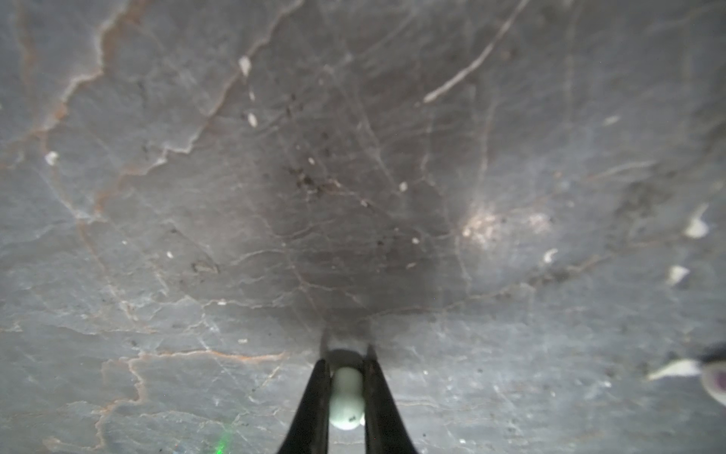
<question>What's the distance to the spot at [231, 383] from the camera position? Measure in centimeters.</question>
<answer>It's roughly 11.4 cm from the lens.</answer>
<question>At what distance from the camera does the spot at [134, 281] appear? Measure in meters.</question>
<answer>Estimated at 0.089 m.</answer>
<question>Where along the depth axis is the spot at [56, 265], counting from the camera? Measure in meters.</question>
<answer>I'd say 0.090 m.</answer>
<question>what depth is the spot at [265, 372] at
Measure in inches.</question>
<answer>4.2 in.</answer>
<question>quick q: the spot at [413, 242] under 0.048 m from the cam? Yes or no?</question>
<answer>no</answer>
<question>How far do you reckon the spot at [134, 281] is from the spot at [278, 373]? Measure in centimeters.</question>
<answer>Straight line: 6.2 cm.</answer>
